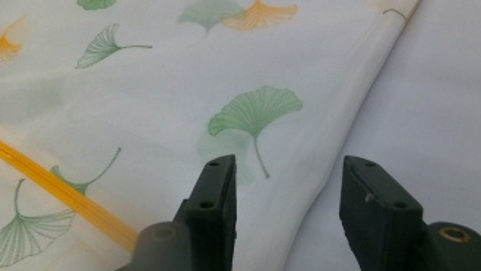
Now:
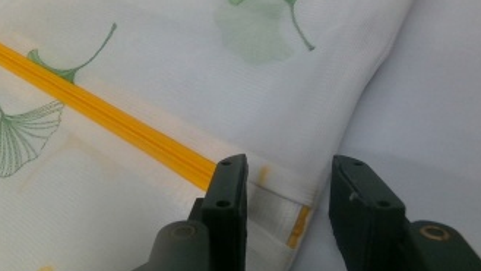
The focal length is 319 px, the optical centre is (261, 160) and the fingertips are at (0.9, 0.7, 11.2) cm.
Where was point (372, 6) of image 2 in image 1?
[308, 148]
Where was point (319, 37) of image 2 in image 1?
[274, 167]
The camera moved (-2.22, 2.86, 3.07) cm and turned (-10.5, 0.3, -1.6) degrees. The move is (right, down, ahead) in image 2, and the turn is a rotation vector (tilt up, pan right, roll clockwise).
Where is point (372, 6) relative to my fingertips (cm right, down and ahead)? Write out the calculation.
Match in image 1: (308, 148)
Lens distortion: small
With the camera's turn undone = (308, 148) rotated by (10.5, -0.3, 1.6) degrees = (309, 90)
Parallax in y = 90 - 6 = 84 px
Pixels from centre = 90 - 160 = -70 px
Depth = (focal length × move down - pixels from centre × move ahead) / parallax = (319 × 2.86 - (-70) × 3.07) / 84 = (912.34 - (-214.9)) / 84 = 1127.24 / 84 = 13.4 cm
Right of the camera = (x - centre x) × depth / focal length = (372 - 261) × 13.4 / 319 = 4.7 cm
Down from the camera = (y - centre y) × depth / focal length = (6 - 160) × 13.4 / 319 = -6.5 cm
From the fingertips = (right, down, depth) - fingertips = (4.7, -6.5, 13.4) - (0.9, 0.7, 11.2) = (3.8, -7.2, 2.2) cm
Would closing now pinch that exact spot? no
